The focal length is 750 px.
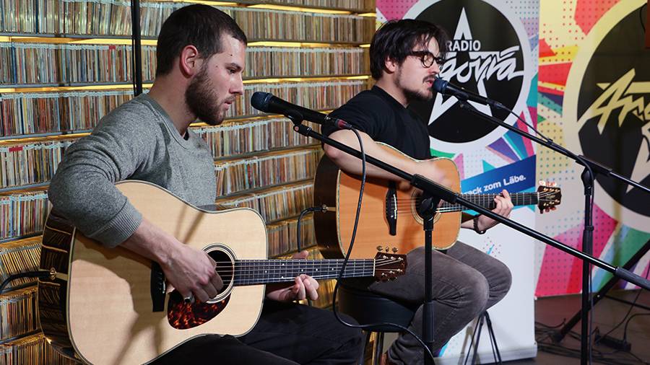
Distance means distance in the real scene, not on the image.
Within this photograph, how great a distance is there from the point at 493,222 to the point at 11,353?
2.04m

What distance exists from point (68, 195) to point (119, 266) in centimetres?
23

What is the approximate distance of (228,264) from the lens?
7.24 ft

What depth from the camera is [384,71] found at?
11.0 ft

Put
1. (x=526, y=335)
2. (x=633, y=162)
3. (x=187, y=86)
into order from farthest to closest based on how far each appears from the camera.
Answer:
(x=633, y=162) > (x=526, y=335) > (x=187, y=86)

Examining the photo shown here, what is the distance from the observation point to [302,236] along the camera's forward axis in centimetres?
411

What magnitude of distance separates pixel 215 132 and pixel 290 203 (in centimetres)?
70

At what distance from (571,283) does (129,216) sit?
422 cm

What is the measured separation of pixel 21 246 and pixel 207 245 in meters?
0.79

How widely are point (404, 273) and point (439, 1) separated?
1635mm

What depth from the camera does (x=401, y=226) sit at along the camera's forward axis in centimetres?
304

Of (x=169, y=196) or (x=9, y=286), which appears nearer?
(x=169, y=196)

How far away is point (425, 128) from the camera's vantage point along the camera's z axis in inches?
136

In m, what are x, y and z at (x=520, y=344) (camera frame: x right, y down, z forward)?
(1.01, 0.84, 3.90)

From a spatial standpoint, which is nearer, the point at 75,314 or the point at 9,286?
the point at 75,314

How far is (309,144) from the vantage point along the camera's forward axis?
13.8 ft

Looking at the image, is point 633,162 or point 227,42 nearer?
point 227,42

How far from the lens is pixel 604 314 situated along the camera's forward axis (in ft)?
16.2

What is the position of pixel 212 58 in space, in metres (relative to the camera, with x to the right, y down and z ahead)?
(-0.34, -0.38, 2.28)

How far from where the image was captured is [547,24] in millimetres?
5242

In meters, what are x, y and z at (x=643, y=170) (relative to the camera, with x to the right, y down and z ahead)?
(2.31, -0.09, 5.44)

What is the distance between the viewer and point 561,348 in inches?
166

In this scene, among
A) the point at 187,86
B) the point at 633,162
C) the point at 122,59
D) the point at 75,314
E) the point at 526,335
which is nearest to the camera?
the point at 75,314
